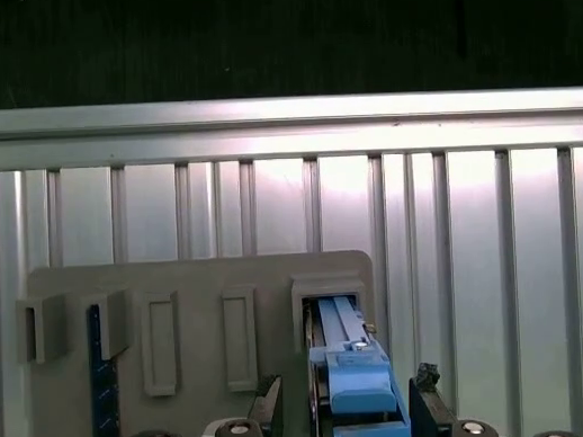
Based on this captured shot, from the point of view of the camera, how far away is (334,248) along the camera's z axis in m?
0.272

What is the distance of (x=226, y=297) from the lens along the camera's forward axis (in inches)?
10.26

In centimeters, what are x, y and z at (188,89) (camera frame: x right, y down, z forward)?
(-24.6, -30.9, 107.3)

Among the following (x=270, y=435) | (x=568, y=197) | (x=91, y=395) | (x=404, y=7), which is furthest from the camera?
(x=404, y=7)

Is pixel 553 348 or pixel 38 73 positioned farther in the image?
pixel 38 73

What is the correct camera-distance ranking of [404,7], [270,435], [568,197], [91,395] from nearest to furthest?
[270,435], [91,395], [568,197], [404,7]

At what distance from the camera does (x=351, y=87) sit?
3.460 ft

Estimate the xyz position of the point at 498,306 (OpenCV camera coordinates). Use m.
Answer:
(0.128, 0.055, 0.270)

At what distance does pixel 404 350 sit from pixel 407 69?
0.919 meters

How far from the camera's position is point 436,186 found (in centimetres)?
27.1

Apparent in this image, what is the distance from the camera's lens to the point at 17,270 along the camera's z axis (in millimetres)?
280

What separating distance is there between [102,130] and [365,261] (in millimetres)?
179

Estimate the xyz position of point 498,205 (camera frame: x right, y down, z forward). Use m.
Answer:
(0.129, -0.008, 0.269)

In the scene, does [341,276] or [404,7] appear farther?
[404,7]

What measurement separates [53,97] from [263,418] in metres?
1.178

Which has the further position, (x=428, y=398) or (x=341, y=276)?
(x=341, y=276)

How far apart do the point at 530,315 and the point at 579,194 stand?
0.082 m

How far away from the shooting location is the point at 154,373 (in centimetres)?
26.3

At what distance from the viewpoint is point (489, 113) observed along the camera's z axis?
0.267 m

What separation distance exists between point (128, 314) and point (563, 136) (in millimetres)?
286

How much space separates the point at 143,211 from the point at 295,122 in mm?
108

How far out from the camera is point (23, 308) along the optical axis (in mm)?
252

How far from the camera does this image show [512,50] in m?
1.043
